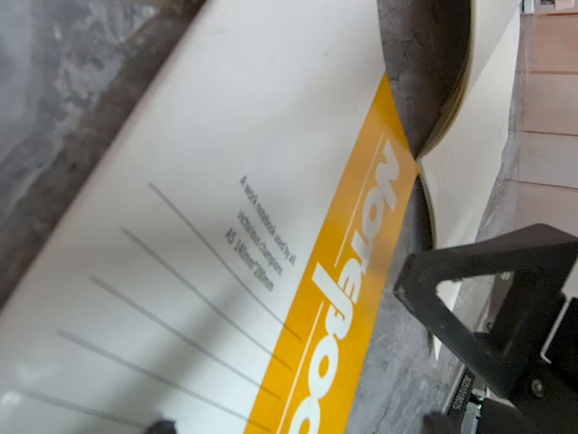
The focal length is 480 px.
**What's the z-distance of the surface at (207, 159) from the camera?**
Along the camera's viewing axis, the surface at (207, 159) is 9.5 centimeters out.

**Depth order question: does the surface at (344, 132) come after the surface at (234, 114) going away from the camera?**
Yes

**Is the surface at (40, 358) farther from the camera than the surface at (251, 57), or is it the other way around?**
Of the surface at (40, 358) and the surface at (251, 57), the one farther from the camera is the surface at (251, 57).

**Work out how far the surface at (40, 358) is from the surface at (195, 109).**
A string stretched from the surface at (40, 358) to the surface at (195, 109) would measure 4.6 centimeters.

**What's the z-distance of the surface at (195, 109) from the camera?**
The depth at the surface at (195, 109) is 9.0 centimeters.

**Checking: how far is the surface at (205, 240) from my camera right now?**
The distance from the camera to the surface at (205, 240) is 10.0 centimeters.

